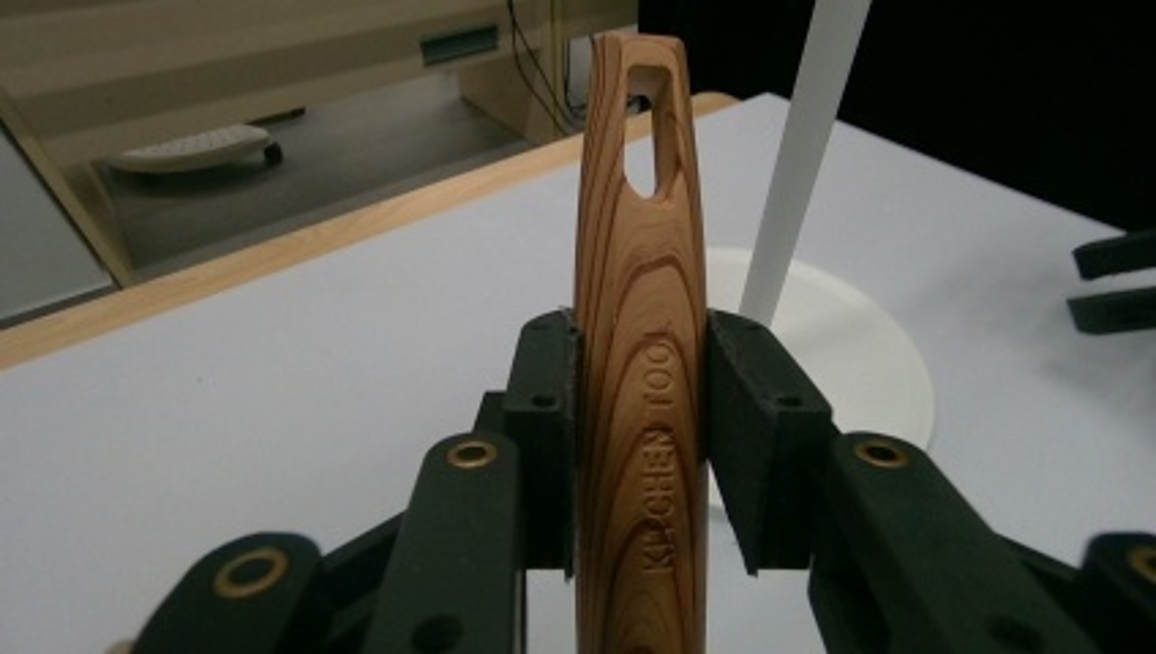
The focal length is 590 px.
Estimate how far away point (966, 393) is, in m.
0.34
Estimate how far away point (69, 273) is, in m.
1.28
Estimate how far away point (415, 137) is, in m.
2.05
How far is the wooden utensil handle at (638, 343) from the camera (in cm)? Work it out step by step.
True size: about 2.0 cm
Endpoints: (584, 343), (704, 343)
Apparent size = 704 - 584 = 120 px
Distance = focal length * true size / apparent size = 590 * 2.0 / 120 = 9.8 cm
